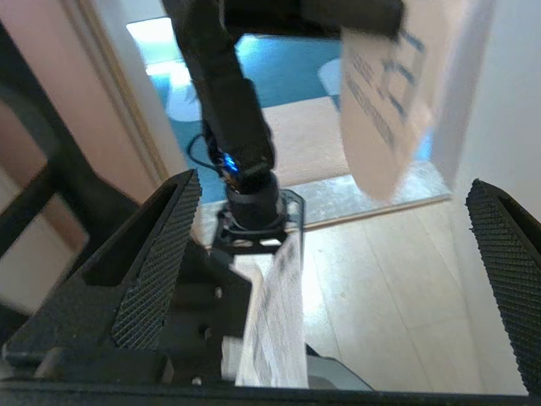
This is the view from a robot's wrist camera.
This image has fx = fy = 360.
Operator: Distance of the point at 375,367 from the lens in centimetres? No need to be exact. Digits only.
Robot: 93
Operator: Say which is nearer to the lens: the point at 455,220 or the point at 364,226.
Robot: point at 455,220
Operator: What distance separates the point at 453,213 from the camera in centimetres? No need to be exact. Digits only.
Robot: 111
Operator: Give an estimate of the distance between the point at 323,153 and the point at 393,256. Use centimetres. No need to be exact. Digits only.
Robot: 56
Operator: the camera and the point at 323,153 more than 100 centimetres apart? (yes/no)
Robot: Yes
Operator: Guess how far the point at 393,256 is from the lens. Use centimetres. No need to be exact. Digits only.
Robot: 116
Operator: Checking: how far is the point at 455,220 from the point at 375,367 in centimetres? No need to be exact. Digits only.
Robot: 53
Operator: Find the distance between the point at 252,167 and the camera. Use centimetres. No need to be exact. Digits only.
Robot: 52
